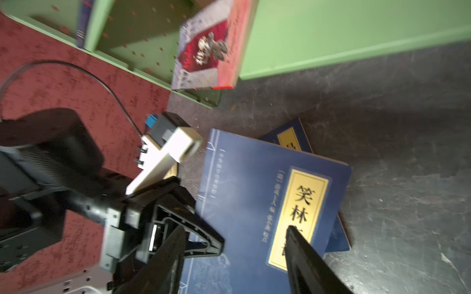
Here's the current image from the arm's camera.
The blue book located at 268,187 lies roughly 2.9 in from the fingertips.
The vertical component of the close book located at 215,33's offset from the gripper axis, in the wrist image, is 4.7 in up.
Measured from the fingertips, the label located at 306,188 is 3.4 in away.
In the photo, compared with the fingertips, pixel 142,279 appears lower.
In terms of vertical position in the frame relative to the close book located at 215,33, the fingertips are further down.
